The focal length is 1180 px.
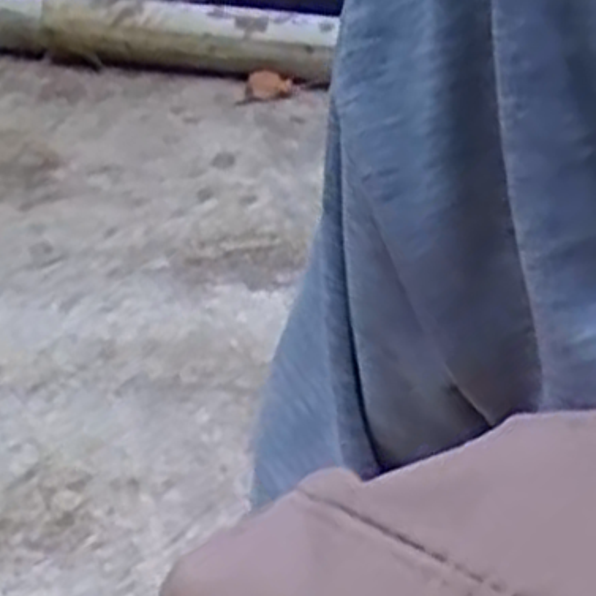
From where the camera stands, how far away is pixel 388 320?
0.315 meters

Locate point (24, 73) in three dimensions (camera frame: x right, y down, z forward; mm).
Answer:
(-313, -257, 1342)

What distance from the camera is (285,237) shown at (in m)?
1.064

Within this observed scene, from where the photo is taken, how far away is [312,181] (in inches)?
45.56

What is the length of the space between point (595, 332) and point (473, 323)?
1.45 inches

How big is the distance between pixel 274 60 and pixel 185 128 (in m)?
0.149

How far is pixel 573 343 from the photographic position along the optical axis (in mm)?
268

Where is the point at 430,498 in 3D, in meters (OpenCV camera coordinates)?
(0.020, 0.030, 0.177)

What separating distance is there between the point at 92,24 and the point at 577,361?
117.5 cm

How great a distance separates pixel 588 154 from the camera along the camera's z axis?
26.5 cm

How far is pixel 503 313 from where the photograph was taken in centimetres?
29.8

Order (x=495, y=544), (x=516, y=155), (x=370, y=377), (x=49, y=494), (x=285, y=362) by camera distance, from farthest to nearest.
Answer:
(x=49, y=494), (x=285, y=362), (x=370, y=377), (x=516, y=155), (x=495, y=544)

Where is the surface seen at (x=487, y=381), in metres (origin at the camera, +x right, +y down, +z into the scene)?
(0.049, 0.022, 0.310)

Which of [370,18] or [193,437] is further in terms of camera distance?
[193,437]

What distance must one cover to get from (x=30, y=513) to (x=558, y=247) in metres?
0.582

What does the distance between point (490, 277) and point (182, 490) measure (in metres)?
0.540

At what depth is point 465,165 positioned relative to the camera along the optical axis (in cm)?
28.0

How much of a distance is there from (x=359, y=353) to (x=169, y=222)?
779 millimetres

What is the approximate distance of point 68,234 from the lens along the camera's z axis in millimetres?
1068

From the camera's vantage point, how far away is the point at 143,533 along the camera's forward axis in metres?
0.764

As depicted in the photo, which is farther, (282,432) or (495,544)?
(282,432)

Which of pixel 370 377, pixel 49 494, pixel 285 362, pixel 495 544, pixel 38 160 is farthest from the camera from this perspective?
pixel 38 160

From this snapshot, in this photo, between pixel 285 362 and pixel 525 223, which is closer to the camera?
pixel 525 223
